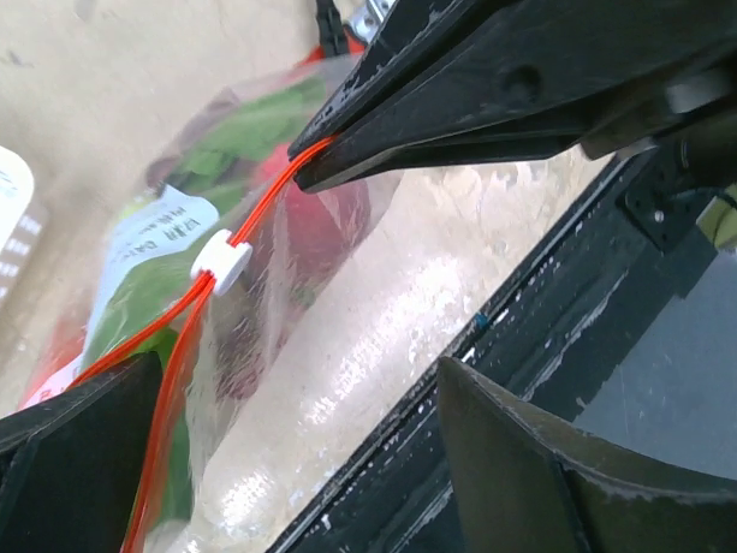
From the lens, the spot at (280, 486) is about 37.4 centimeters away.
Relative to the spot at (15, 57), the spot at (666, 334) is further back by 16.2 centimeters.
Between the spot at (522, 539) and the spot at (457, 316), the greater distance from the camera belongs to the spot at (457, 316).
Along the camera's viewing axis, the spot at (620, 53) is 8.4 centimeters out.
